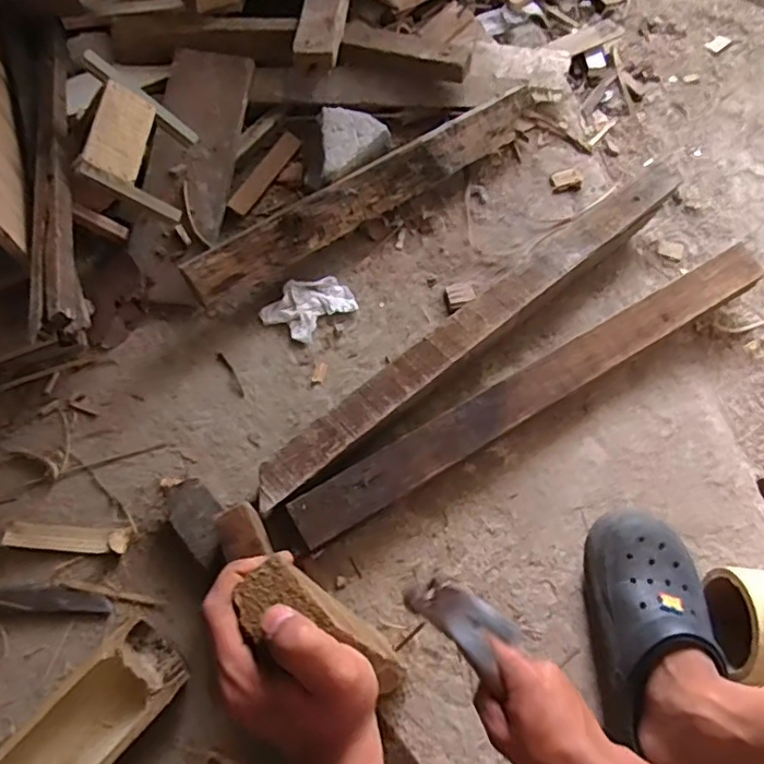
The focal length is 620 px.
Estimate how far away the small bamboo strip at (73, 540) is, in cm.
75.3
